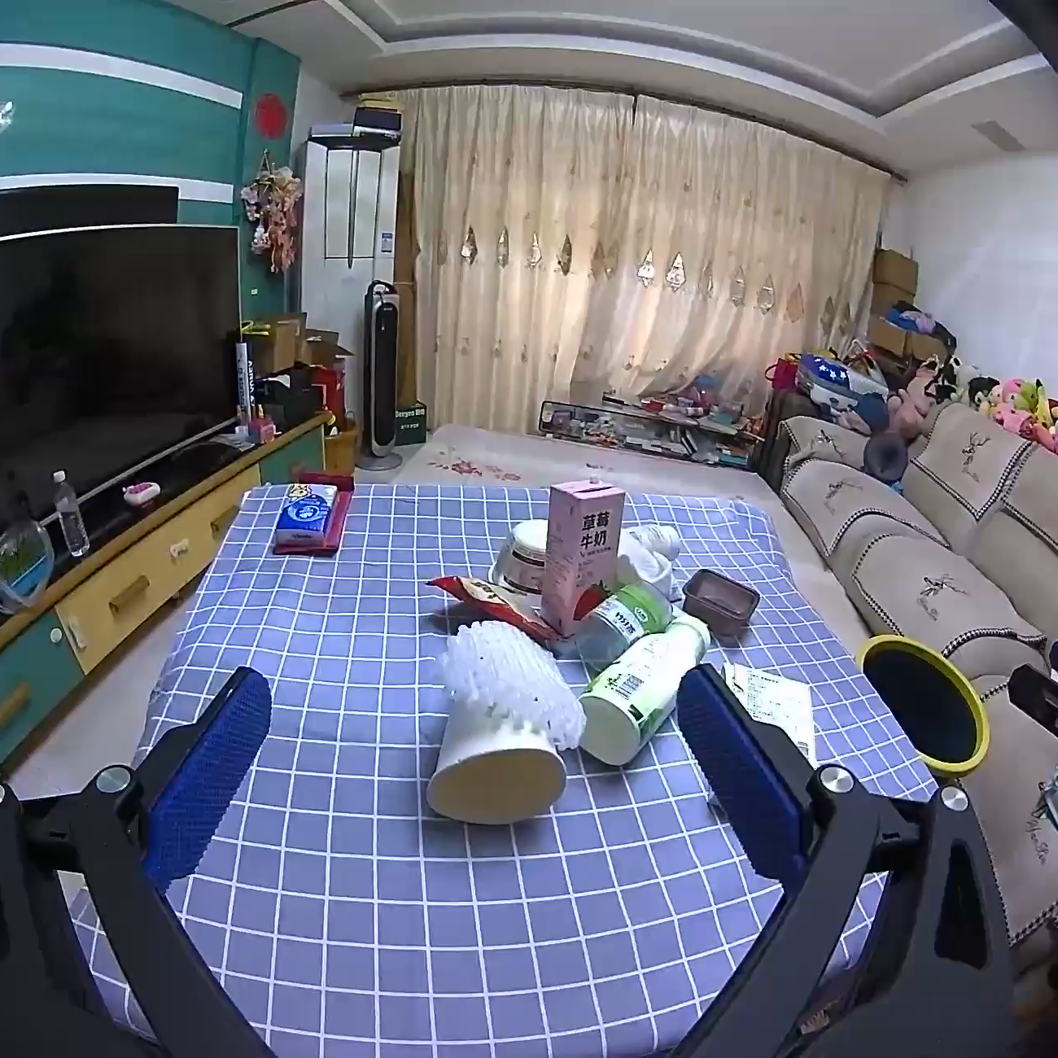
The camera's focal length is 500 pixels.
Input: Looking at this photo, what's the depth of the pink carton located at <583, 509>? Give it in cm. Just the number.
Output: 36.5
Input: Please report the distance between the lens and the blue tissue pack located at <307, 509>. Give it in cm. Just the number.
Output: 50.9
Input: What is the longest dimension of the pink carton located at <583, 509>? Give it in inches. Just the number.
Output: 4.8
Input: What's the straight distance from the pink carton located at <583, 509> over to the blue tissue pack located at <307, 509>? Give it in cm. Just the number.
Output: 29.2
